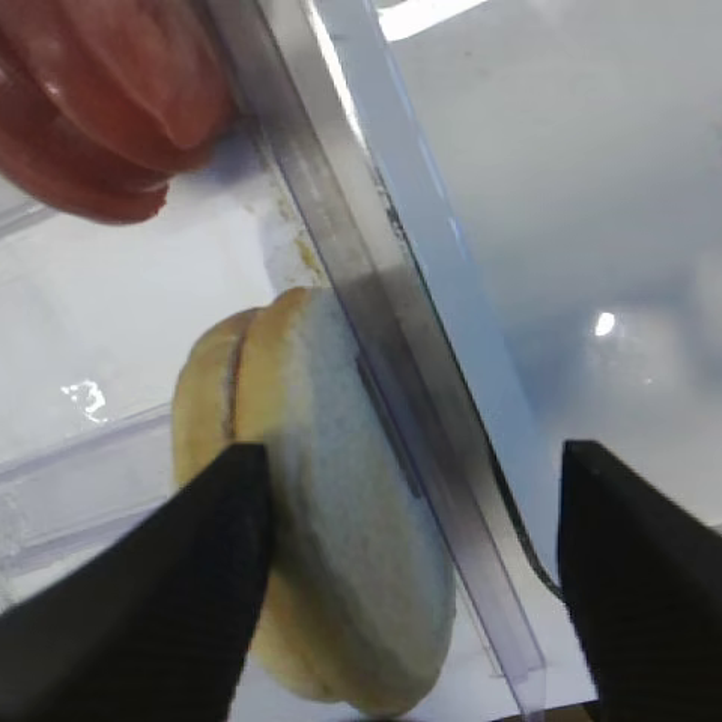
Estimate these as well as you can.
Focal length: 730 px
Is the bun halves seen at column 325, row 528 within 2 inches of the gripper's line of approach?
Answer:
yep
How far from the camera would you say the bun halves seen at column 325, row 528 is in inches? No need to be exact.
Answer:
approximately 5 inches
